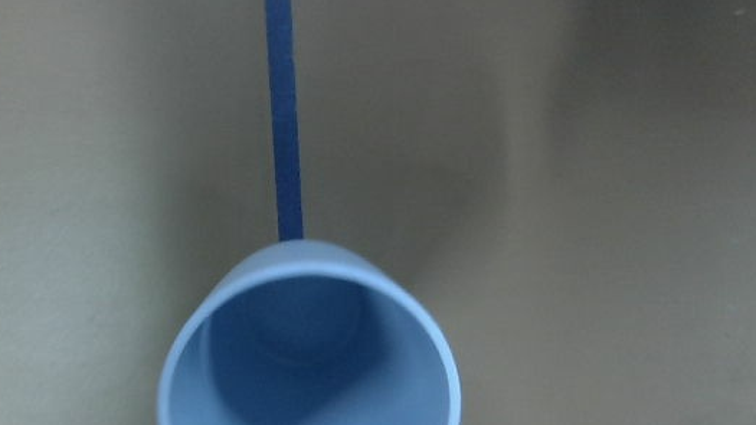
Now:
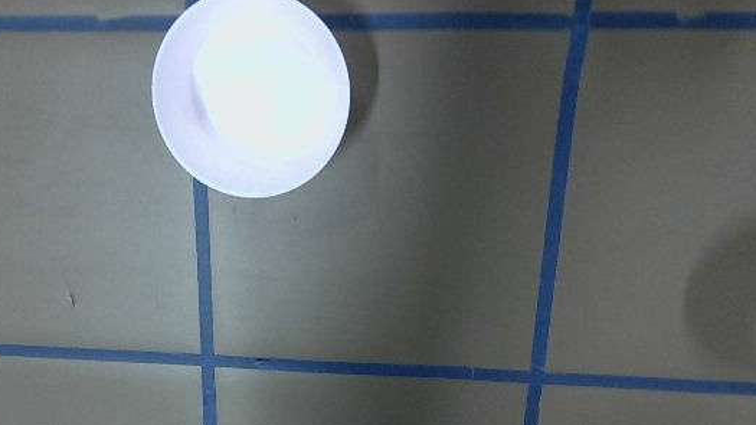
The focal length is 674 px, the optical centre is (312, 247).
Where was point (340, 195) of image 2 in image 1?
out of view
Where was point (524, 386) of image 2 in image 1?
out of view
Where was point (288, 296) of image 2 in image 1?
out of view
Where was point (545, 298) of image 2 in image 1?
out of view
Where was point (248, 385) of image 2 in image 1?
out of view
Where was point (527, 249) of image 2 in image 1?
out of view
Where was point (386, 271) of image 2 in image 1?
out of view
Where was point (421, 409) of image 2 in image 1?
out of view
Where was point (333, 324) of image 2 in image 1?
out of view
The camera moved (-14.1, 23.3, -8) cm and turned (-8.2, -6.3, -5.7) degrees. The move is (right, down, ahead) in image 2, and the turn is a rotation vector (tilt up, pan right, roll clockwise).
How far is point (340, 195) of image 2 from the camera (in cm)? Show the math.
Match in image 1: out of view, so can't triangulate
Depth ~ 46.6 cm
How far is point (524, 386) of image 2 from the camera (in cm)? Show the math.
Match in image 1: out of view, so can't triangulate
Depth ~ 50.2 cm
